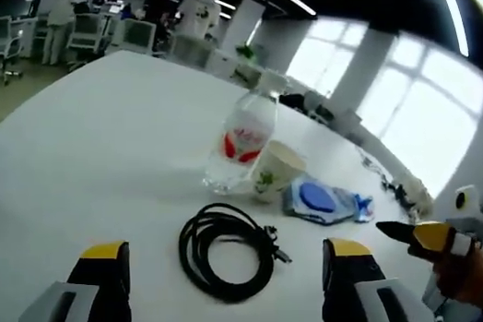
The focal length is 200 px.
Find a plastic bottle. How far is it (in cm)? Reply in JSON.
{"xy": [249, 126], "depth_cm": 21.4}
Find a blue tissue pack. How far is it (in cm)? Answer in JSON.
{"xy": [316, 202], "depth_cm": 34.1}
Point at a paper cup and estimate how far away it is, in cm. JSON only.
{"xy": [279, 163], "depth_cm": 25.7}
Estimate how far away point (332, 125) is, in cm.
207.8
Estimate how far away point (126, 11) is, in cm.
228.4
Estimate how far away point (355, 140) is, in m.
2.298
